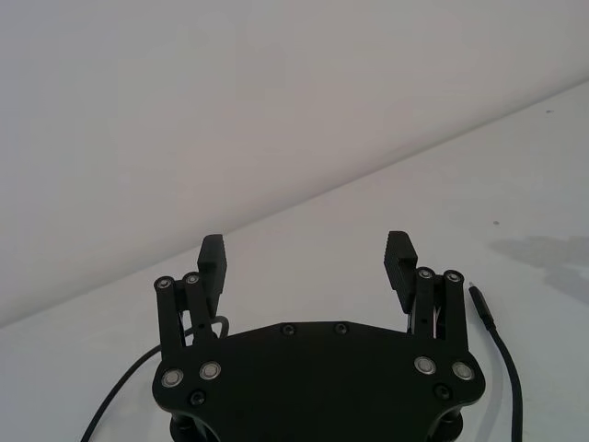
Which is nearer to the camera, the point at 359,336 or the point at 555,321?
the point at 359,336

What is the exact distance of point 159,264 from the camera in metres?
0.413

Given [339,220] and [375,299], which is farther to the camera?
[339,220]

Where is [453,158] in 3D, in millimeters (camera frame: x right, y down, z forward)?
(203, -73, 466)

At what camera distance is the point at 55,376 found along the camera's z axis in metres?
0.288

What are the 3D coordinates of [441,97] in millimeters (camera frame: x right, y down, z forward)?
(198, -161, 491)

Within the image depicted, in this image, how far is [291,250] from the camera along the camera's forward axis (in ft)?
1.162

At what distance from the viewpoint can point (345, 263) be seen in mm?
322

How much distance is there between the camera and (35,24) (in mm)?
293

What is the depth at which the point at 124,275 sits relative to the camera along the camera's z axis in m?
0.403

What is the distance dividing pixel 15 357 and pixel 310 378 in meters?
0.344

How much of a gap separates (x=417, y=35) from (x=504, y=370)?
38.9cm

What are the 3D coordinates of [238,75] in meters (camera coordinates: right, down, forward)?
(-0.060, -0.146, 0.380)

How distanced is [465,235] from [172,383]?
0.994 ft

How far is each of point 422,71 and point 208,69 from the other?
0.901 ft

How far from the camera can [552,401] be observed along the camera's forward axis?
0.649 ft

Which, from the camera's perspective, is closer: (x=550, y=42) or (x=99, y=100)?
(x=99, y=100)

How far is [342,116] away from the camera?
443 mm

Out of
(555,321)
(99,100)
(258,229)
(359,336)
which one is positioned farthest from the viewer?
(258,229)

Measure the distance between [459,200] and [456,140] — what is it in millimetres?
171

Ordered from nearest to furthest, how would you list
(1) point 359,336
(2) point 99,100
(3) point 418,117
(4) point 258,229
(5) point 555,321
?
(1) point 359,336 → (5) point 555,321 → (2) point 99,100 → (4) point 258,229 → (3) point 418,117

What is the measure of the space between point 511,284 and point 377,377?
230mm

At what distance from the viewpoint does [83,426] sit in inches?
9.71
